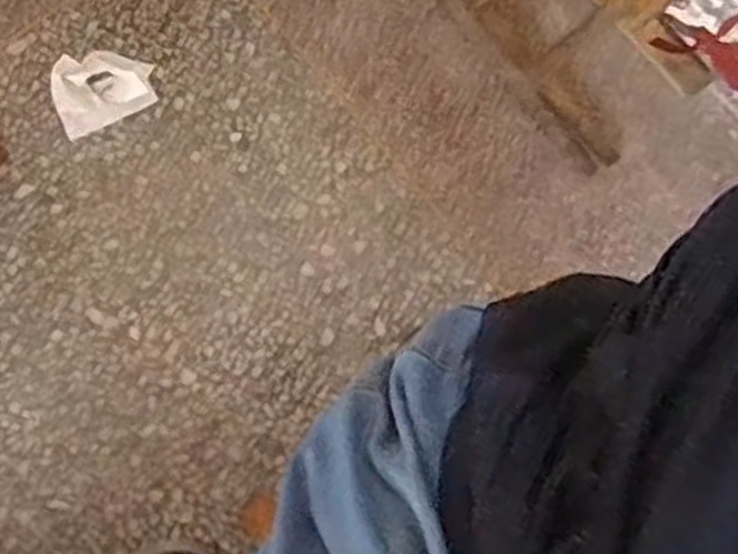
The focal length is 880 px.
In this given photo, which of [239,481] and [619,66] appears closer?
[239,481]

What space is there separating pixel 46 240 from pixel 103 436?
0.194 m

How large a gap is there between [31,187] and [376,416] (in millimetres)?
529

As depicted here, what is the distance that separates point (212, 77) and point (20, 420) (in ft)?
1.261

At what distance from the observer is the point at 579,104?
0.937 metres

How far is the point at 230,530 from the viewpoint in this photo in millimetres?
825

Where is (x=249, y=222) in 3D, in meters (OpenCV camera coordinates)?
(-0.118, -0.053, 0.862)

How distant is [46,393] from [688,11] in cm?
71.9

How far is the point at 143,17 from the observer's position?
0.867m

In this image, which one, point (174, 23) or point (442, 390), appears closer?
point (442, 390)

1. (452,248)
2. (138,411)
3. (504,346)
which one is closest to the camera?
(504,346)

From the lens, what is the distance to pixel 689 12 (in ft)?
2.957

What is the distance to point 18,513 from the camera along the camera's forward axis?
31.09 inches

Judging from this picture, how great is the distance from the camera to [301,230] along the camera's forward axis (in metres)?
0.872

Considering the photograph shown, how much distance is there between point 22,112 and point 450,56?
0.444m

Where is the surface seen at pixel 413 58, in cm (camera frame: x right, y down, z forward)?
(4.5, -22.7, 91.5)

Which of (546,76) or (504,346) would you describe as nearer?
(504,346)

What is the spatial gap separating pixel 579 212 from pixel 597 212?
0.018 m

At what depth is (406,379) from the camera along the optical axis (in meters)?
0.447

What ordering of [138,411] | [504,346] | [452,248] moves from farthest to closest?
[452,248]
[138,411]
[504,346]

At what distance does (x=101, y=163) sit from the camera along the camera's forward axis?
84.1 centimetres

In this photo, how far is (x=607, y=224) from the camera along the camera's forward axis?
3.103 feet

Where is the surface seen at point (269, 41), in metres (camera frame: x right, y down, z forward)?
(-0.102, -0.244, 0.890)
